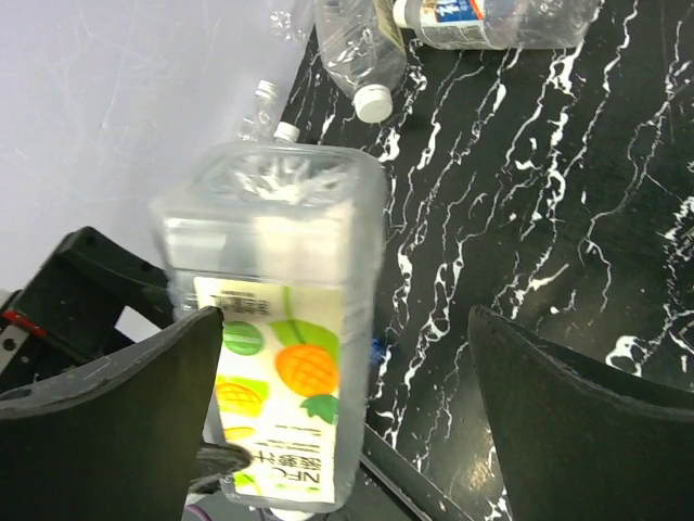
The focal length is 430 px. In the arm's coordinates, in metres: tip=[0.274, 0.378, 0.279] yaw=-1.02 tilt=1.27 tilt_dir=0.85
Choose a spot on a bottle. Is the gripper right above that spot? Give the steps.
Bottle: at (360, 38)
Where the gripper would land: (346, 320)
Gap right in the image ~ -0.140 m (as if seen from straight overhead; perspective puts the point's pixel right of the landing spot)
Gap up in the image ~ 0.331 m
Image right, in the arm's axes = (cos(yaw), sin(yaw)) = (cos(-1.02), sin(-1.02)) = (0.523, -0.852)
Image up, in the arm's axes = (-sin(yaw), cos(yaw)) = (0.852, 0.523)
Move = gap right * image right + gap up * image up = -0.140 * (0.523, -0.852) + 0.331 * (0.852, 0.523) = (0.209, 0.292) m
Target = tip + move = (0.274, 0.378) + (0.209, 0.292) = (0.483, 0.670) m
Length of the move = sqrt(0.209**2 + 0.292**2) = 0.359 m
Lined up (within 0.02 m)? 0.359 >= 0.02, so no
